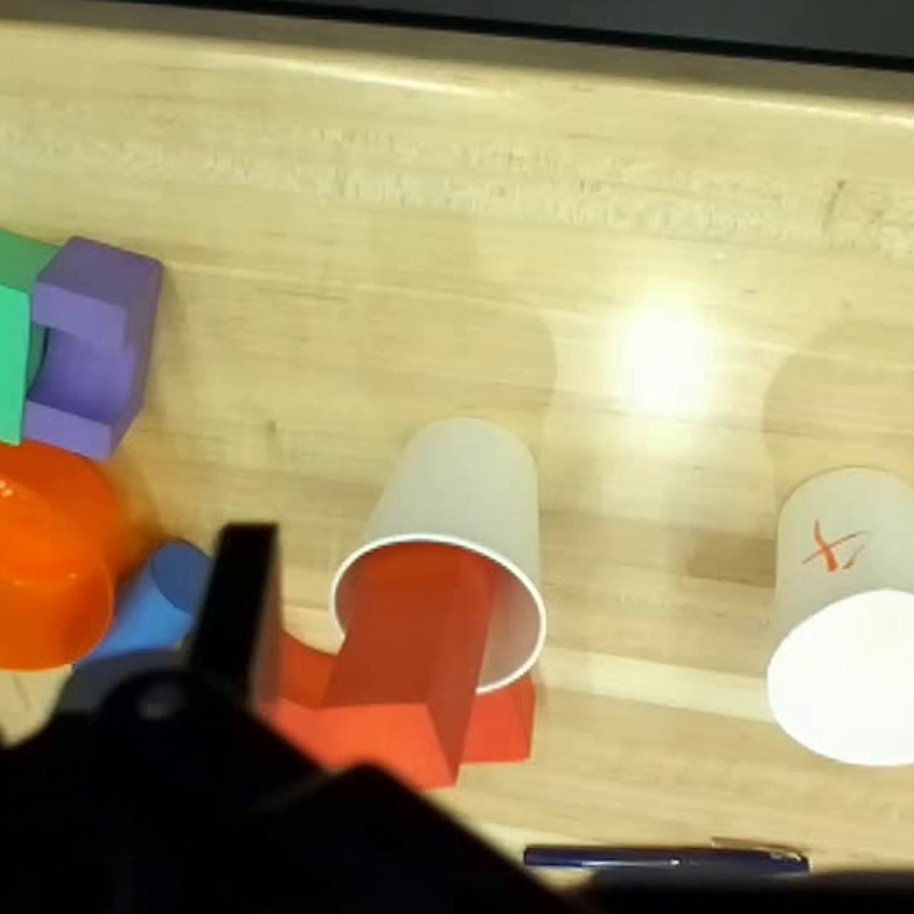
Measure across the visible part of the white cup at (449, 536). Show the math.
True span ≈ 6.8 cm
Edge pixels: (380, 499), (538, 584)
Span in the image = √((538 - 380)² + (584 - 499)²) = 179 px
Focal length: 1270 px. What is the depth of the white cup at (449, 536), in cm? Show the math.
Depth = focal length × true span / span in the image = 1270 × 6.8 / 179 = 48.2 cm
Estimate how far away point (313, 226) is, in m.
0.480
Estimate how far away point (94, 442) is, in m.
0.509
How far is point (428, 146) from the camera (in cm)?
45.3
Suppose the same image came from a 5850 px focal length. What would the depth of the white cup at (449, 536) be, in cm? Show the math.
Depth = focal length × true span / span in the image = 5850 × 6.8 / 179 = 222.2 cm
